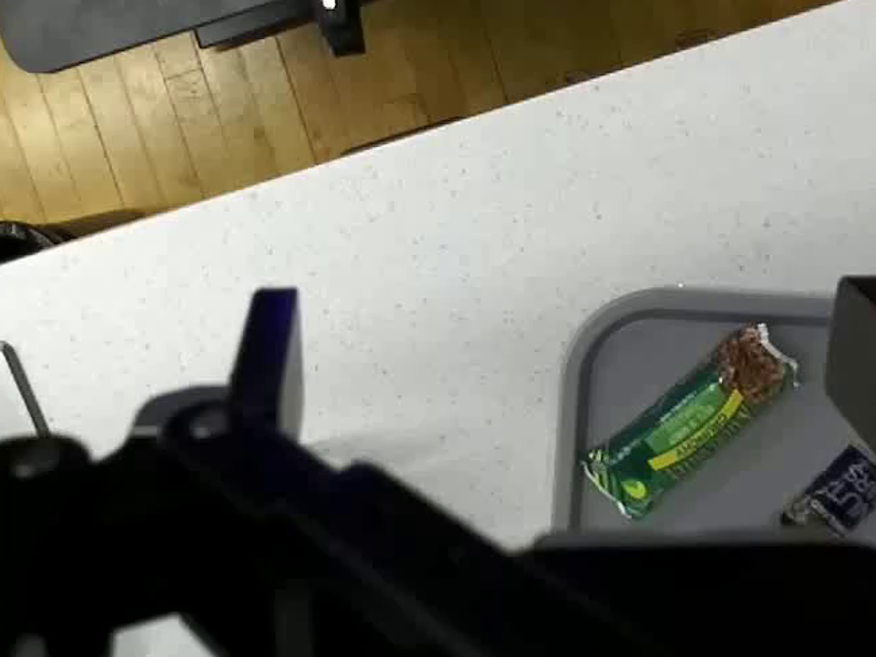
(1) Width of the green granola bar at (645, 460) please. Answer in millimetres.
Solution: 43
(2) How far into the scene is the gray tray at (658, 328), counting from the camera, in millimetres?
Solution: 590
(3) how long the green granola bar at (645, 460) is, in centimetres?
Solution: 13.0
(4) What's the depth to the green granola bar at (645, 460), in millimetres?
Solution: 572
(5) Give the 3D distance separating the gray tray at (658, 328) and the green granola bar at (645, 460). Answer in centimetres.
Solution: 7.8
